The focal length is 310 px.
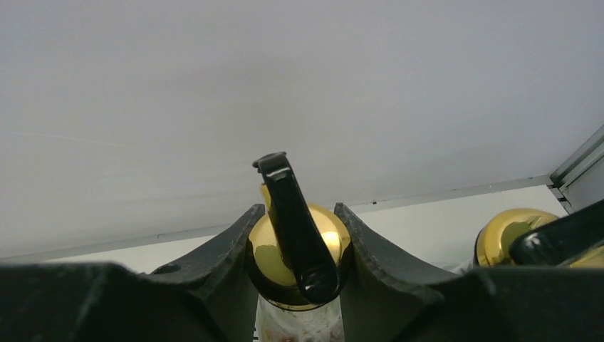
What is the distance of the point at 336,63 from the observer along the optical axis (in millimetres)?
339

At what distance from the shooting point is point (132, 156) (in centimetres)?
40.6

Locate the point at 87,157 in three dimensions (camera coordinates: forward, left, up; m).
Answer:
(0.395, 0.279, 0.021)

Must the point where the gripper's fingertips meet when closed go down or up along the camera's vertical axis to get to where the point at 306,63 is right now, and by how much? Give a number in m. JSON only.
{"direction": "up", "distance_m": 0.138}

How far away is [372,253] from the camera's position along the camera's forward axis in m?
0.086

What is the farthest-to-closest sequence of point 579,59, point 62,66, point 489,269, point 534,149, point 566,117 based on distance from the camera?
point 534,149 > point 566,117 > point 579,59 > point 62,66 > point 489,269

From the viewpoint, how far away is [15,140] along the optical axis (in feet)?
1.173

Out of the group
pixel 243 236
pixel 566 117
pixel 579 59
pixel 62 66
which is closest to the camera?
pixel 243 236

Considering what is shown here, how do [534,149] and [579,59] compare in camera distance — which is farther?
[534,149]

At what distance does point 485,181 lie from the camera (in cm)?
58.5

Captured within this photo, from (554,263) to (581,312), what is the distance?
0.051m

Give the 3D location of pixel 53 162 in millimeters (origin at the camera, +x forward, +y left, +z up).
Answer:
(394, 322, 14)

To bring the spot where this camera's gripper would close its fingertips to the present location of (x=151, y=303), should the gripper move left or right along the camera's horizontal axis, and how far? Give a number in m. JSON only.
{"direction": "left", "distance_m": 0.020}

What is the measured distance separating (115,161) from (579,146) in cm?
75.4

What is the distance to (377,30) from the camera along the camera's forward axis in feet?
1.032

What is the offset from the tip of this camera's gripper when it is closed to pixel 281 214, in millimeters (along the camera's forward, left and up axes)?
(-56, 5, 5)

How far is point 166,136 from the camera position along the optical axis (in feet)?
1.268

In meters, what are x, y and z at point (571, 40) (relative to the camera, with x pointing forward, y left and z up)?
(0.359, -0.317, 0.157)

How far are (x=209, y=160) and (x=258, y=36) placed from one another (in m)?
0.197

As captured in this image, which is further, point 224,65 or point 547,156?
point 547,156

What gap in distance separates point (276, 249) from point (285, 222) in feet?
0.048

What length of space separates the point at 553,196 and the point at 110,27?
72.6 cm

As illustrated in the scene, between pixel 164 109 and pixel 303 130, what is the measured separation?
0.173 metres

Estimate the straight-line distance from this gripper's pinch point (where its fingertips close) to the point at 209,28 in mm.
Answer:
226

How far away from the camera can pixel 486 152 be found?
51.3cm

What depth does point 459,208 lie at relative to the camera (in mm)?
564
